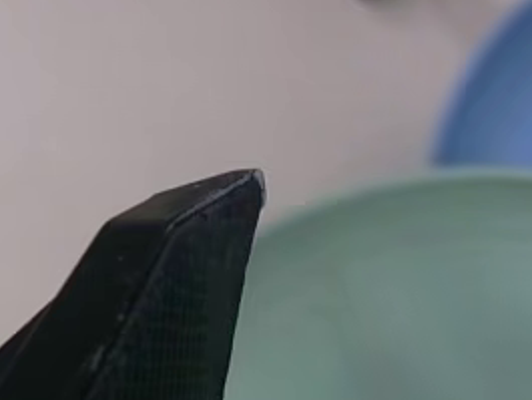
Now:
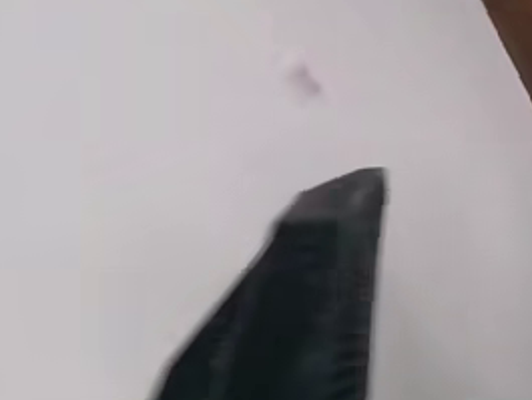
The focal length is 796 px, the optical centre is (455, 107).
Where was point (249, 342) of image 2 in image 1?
on the gripper
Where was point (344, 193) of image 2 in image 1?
on the gripper
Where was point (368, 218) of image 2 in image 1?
on the gripper
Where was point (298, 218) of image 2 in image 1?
on the gripper
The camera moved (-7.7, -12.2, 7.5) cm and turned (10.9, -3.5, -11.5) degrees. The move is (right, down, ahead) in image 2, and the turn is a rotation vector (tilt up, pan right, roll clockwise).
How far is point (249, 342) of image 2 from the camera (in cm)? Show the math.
In image 1: it moves with the camera, so can't triangulate
Depth by eye ≈ 6.8 cm
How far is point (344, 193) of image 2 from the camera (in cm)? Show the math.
In image 1: it moves with the camera, so can't triangulate
Depth by eye ≈ 8.8 cm
